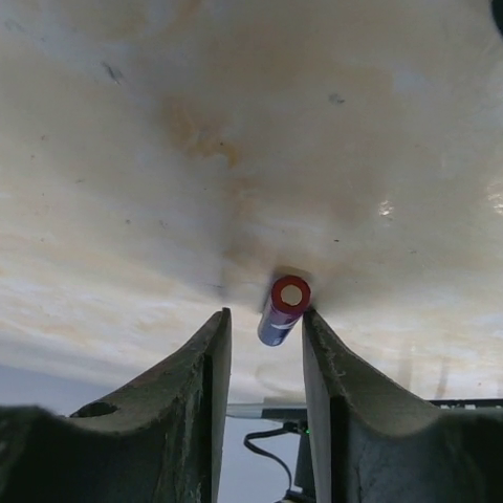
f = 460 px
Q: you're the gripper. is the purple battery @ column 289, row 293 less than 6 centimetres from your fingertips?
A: yes
